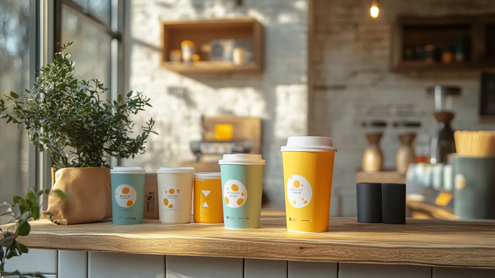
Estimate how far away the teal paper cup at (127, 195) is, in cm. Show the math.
Endpoints: (127, 166), (127, 224)
Physical size: about 14.1 cm
Size in the image = 224 - 166 = 58 px
Focal length: about 460 px
Distance = focal length * physical size / size in the image = 460 * 14.1 / 58 = 111.8 cm
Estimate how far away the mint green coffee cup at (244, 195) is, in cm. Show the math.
Endpoints: (241, 153), (241, 228)
Physical size: about 17.0 cm
Size in the image = 228 - 153 = 75 px
Distance = focal length * physical size / size in the image = 460 * 17.0 / 75 = 104.3 cm
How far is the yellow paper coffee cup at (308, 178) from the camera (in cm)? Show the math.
Endpoints: (308, 136), (308, 232)
Physical size: about 21.0 cm
Size in the image = 232 - 136 = 96 px
Distance = focal length * physical size / size in the image = 460 * 21.0 / 96 = 100.6 cm
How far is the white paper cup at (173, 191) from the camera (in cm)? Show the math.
Endpoints: (175, 167), (175, 223)
Physical size: about 13.9 cm
Size in the image = 223 - 167 = 56 px
Distance = focal length * physical size / size in the image = 460 * 13.9 / 56 = 114.2 cm
